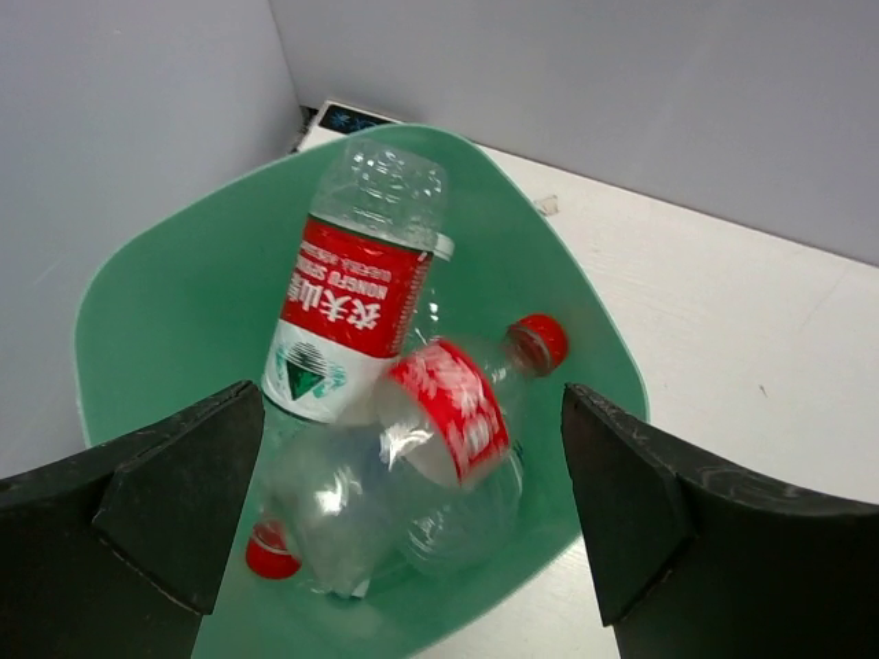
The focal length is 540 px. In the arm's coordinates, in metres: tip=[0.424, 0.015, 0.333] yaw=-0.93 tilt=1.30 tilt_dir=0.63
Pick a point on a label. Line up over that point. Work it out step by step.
Label: at (437, 374)
Where the gripper would land: (406, 457)
Error right in the picture ≈ 0.013 m
Error up in the picture ≈ 0.035 m
Picture right, in the arm's axes = (cos(yaw), sin(yaw)) = (cos(-0.93), sin(-0.93)) = (0.598, -0.802)
Picture up, in the arm's axes = (-sin(yaw), cos(yaw)) = (0.802, 0.598)
Move = error right * picture right + error up * picture up = 0.013 * (0.598, -0.802) + 0.035 * (0.802, 0.598) = (0.036, 0.011) m
New position = tip + move = (0.424, 0.015) + (0.036, 0.011) = (0.460, 0.026) m
Distance to move = sqrt(0.036^2 + 0.011^2) = 0.038 m
Lined up before the move (within 0.02 m)? 0.038 >= 0.02, so no
